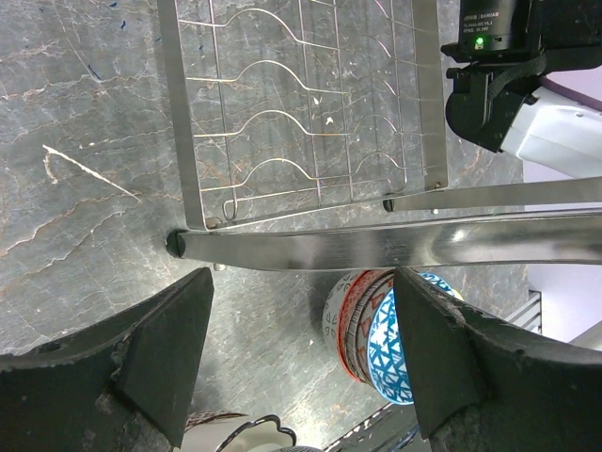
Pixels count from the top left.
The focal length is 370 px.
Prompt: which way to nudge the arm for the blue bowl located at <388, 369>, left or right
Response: Right

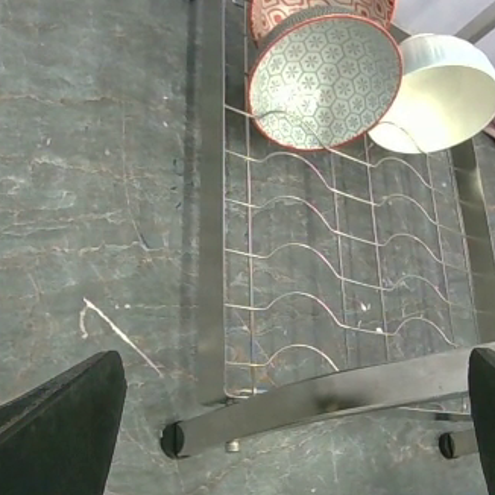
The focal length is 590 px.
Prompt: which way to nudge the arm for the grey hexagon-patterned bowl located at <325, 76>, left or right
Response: Right

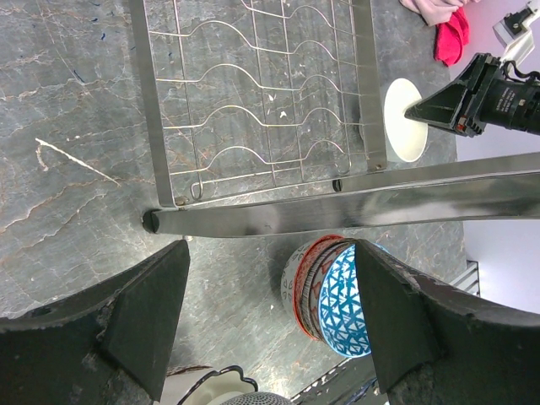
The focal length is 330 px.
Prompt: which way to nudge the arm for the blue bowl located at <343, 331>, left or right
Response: Right

